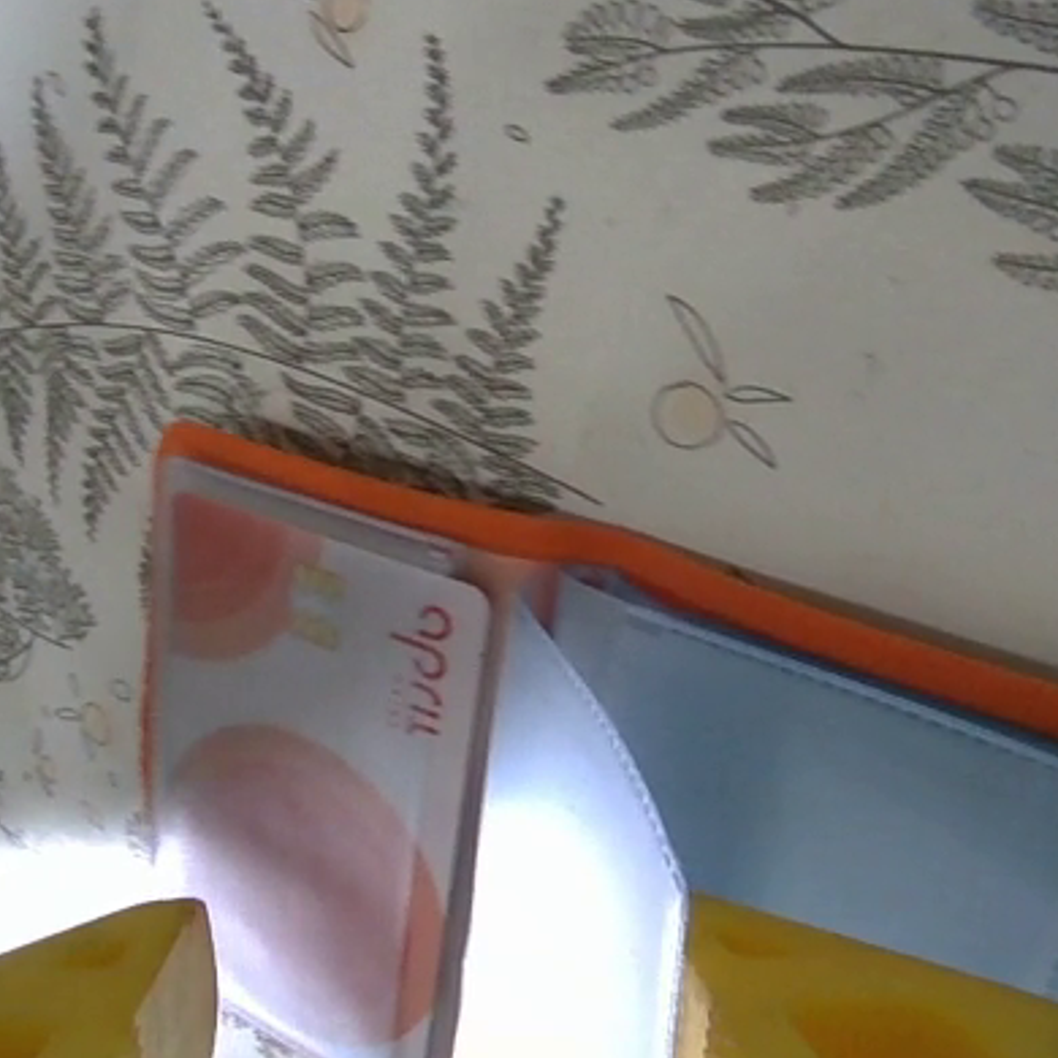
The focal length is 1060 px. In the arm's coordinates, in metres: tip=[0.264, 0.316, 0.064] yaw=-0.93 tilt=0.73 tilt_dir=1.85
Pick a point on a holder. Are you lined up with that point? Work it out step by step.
Holder: pixel (836, 638)
Where the gripper would land if lowered vertically: (643, 786)
Gap right in the picture ≈ 0.019 m
Gap up in the picture ≈ 0.020 m
Picture right, in the arm's axes = (cos(yaw), sin(yaw)) = (cos(-0.93), sin(-0.93)) = (0.598, -0.802)
Picture up, in the arm's axes = (-sin(yaw), cos(yaw)) = (0.802, 0.598)
Move = gap right × picture right + gap up × picture up = 0.019 × (0.598, -0.802) + 0.020 × (0.802, 0.598) = (0.027, -0.003) m
Goal = tip + move = (0.264, 0.316) + (0.027, -0.003) = (0.291, 0.313) m
Length of the move = √(0.027² + (-0.003)²) = 0.027 m
Lined up (within 0.02 m)? 0.027 ≥ 0.02, so no
